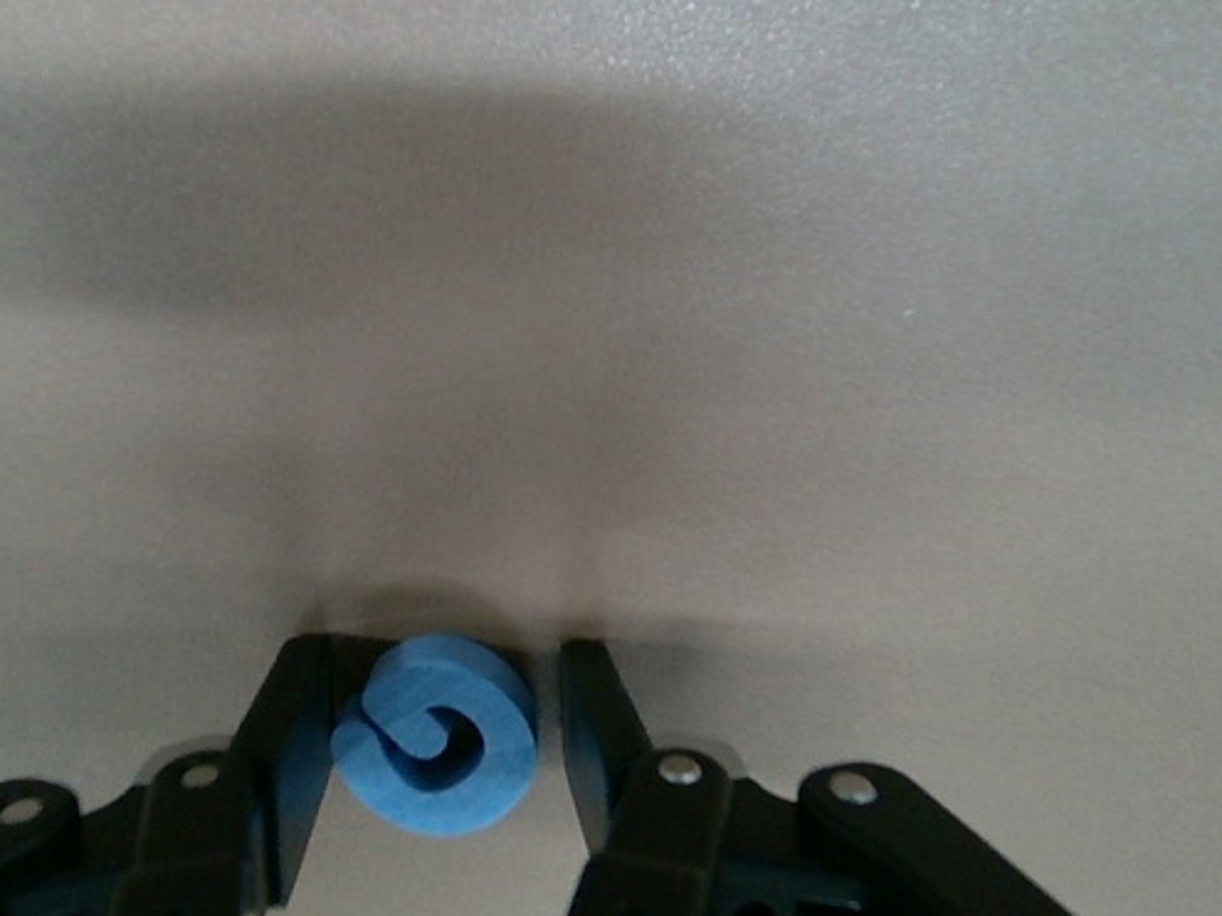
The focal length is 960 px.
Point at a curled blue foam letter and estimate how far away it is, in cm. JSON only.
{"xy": [435, 732], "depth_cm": 14.9}
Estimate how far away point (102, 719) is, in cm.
15.8
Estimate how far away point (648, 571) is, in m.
0.147
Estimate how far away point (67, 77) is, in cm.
13.3
